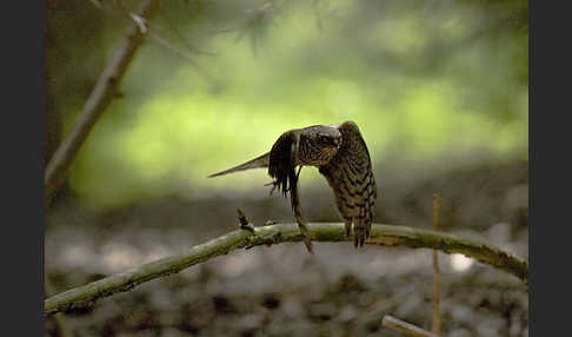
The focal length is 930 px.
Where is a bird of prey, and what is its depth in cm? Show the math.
Position in the image: (332, 165)
Edge pixels: (274, 144), (374, 202)
Size in the image = √((374 − 274)² + (202 − 144)²) = 116 px
Real size ≈ 19.4 cm
Distance = focal length × real size ÷ size in the image = 930 × 19.4 ÷ 116 = 155.5 cm
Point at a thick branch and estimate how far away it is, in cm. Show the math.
Position in the image: (280, 237)
Edge pixels: (44, 304), (524, 262)
Size in the image = √((524 − 44)² + (304 − 262)²) = 482 px
Real size ≈ 77.0 cm
Distance = focal length × real size ÷ size in the image = 930 × 77.0 ÷ 482 = 148.6 cm
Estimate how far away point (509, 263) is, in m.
1.747
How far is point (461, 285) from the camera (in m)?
1.797
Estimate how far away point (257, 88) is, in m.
1.604
